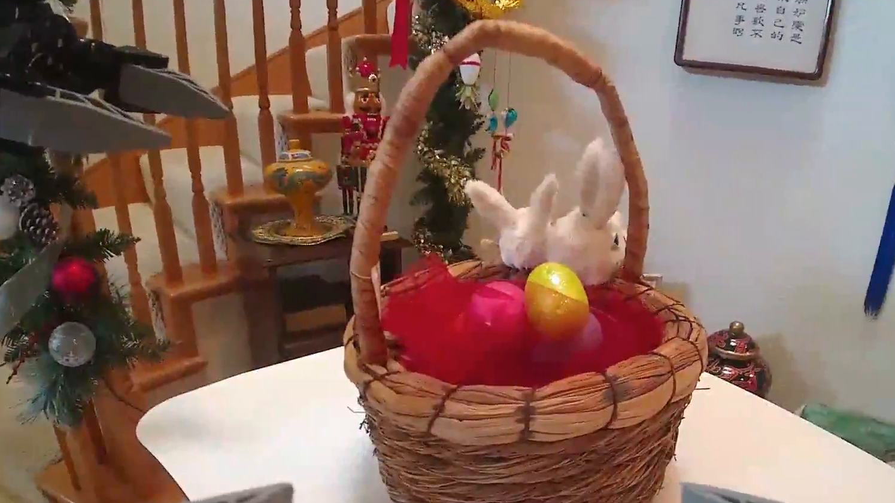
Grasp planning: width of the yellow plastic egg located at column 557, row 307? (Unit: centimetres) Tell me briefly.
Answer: Close to 3.3 cm.
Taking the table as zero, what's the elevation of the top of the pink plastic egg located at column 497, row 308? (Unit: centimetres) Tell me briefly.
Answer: Its top is 14.8 cm up.
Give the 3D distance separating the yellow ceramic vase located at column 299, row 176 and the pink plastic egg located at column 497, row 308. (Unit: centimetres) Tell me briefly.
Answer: Around 104.2 cm, point to point.
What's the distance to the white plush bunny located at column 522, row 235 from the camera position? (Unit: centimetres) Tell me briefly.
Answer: That's 43.9 cm.
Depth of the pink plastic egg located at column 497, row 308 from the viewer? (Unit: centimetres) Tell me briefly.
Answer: It's roughly 32.6 cm from the lens.
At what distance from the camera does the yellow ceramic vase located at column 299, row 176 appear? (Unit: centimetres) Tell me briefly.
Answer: About 122.8 cm.
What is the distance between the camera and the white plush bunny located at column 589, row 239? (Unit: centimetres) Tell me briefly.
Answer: About 42.1 cm from the camera.
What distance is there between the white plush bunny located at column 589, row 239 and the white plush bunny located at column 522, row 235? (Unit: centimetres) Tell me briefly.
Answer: Best guess: 5.1 cm.
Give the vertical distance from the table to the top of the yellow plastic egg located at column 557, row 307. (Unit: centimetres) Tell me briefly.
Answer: Its top is 16.4 cm up.
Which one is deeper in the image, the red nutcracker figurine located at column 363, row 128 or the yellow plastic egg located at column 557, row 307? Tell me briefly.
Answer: The red nutcracker figurine, it's more distant.
